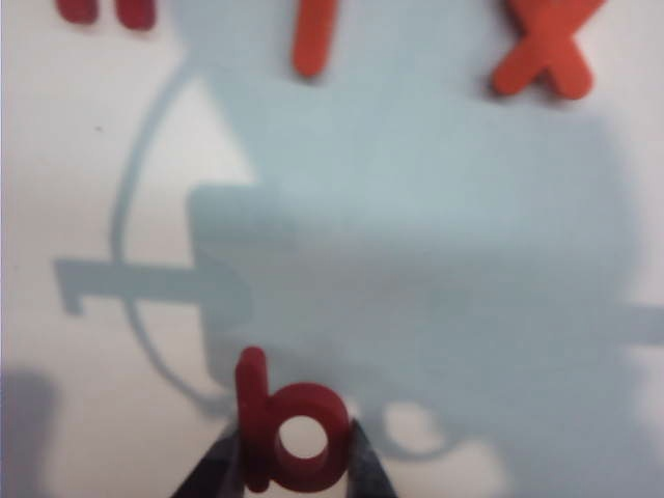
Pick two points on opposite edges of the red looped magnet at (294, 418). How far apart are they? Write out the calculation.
Real span ≈ 2.2 cm
Edge pixels: (238, 422), (348, 415)
Apparent span = sqrt((348 - 238)^2 + (422 - 415)^2) = 110 px
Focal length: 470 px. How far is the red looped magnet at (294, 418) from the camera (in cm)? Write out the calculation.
Distance from the camera = focal length * real span / apparent span = 470 * 2.2 / 110 = 9.4 cm
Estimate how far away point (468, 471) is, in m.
0.145
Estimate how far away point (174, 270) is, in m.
0.129
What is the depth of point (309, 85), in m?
0.106
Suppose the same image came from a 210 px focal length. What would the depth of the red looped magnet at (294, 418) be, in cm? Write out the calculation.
Distance from the camera = focal length * real span / apparent span = 210 * 2.2 / 110 = 4.2 cm
